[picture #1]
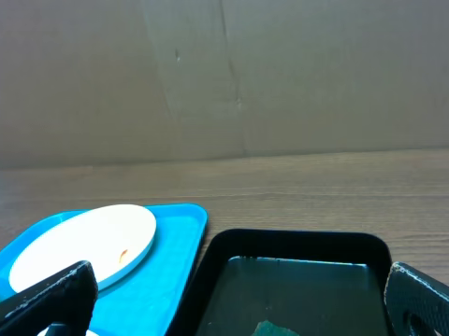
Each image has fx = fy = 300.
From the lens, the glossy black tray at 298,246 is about 34 cm away.
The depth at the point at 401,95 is 52 cm.
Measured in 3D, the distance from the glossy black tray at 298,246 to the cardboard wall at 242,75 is 36 cm.
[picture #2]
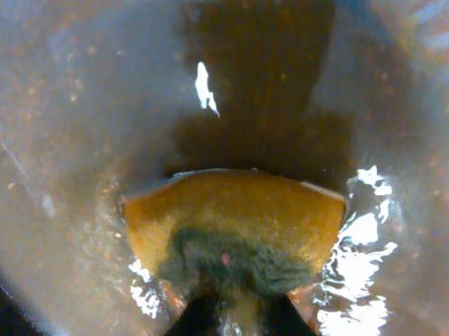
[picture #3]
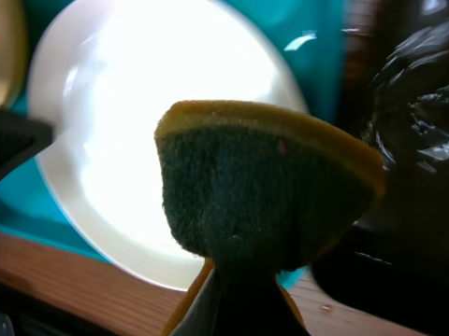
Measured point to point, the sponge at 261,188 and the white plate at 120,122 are 16 cm apart.
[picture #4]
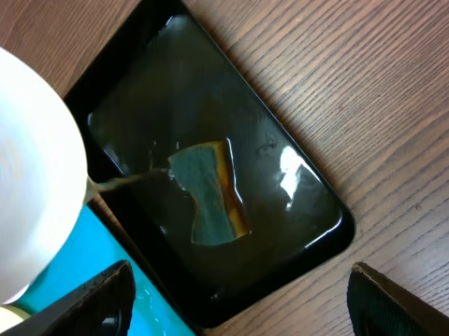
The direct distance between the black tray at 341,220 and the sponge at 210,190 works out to 12 cm.
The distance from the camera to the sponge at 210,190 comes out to 28 cm.
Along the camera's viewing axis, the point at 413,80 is 23 cm out.
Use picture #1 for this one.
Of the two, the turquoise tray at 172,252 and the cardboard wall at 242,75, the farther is the cardboard wall.
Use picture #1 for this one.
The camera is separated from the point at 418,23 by 47 cm.
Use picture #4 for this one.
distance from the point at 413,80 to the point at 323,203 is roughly 12 cm
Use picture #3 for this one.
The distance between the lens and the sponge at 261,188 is 7 cm.
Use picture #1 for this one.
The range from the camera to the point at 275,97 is 58 cm.
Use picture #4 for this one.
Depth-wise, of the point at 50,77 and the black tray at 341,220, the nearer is the black tray at 341,220.
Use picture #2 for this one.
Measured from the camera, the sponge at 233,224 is 7 cm away.
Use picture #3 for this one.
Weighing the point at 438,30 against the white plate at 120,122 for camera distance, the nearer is the point at 438,30.
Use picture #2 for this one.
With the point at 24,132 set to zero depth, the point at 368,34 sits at -2 cm.
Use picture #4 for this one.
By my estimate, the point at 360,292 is 8 cm from the camera.
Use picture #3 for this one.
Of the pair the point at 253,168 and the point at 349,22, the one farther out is the point at 349,22.
